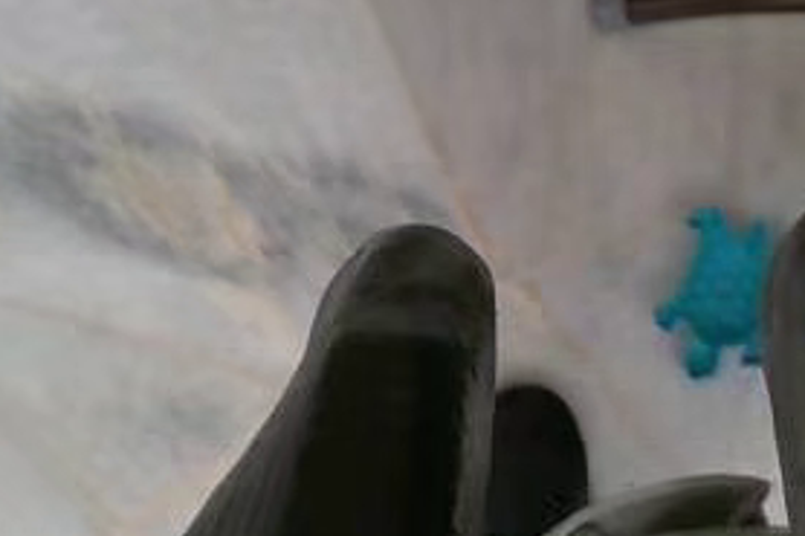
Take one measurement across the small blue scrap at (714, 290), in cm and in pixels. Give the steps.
True size ≈ 8.9 cm
Opposite edges: (701, 376), (727, 213)
Size in the image = √((727 - 701)² + (376 - 213)²) = 165 px
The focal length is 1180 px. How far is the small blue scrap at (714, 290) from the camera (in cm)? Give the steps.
Distance = focal length × true size / size in the image = 1180 × 8.9 / 165 = 63.6 cm
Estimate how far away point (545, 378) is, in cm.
61.6
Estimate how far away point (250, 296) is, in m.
0.630
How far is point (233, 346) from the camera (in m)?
0.626
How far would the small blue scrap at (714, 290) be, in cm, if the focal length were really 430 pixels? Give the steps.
Distance = focal length × true size / size in the image = 430 × 8.9 / 165 = 23.2 cm
